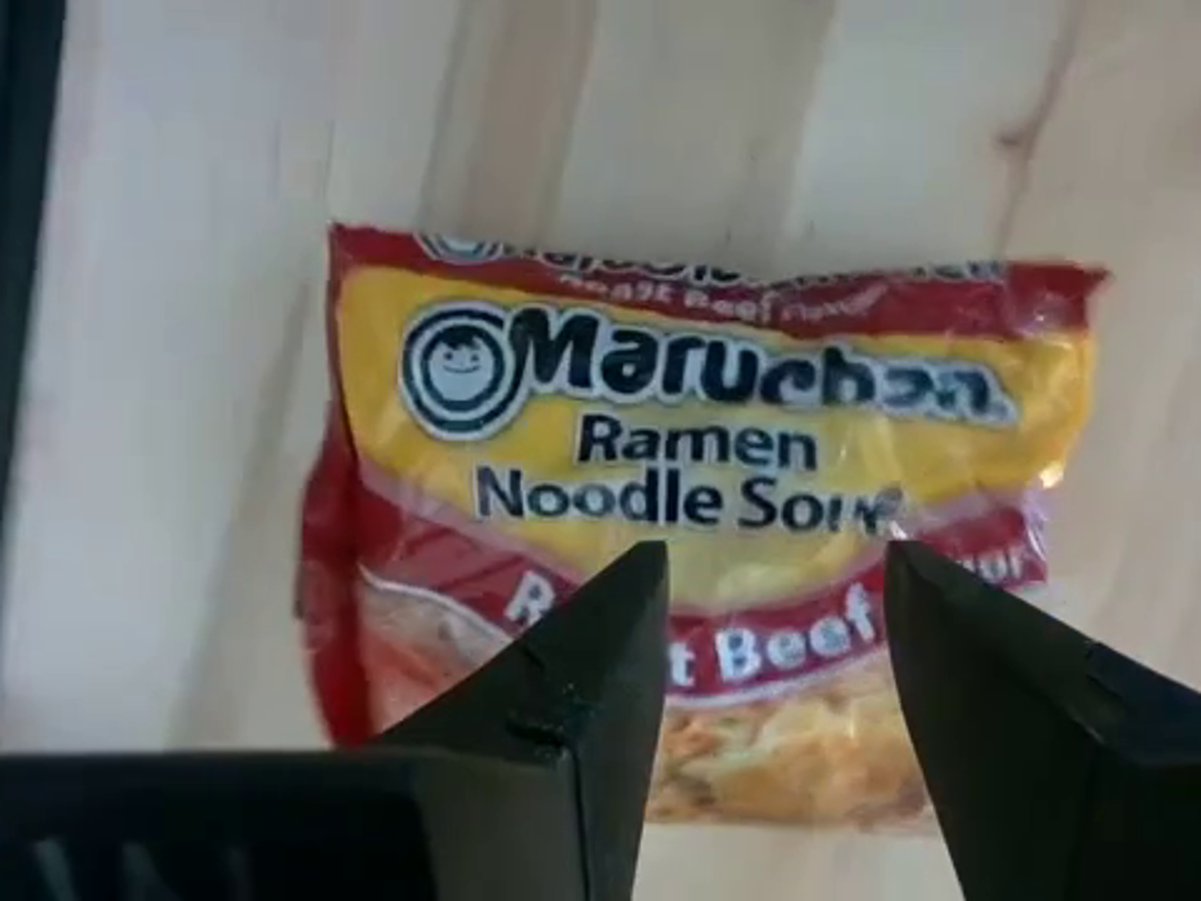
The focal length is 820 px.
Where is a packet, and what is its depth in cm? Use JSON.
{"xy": [591, 404], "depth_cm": 13.3}
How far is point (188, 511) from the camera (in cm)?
16.9
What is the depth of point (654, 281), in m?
0.137
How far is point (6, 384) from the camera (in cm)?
16.2
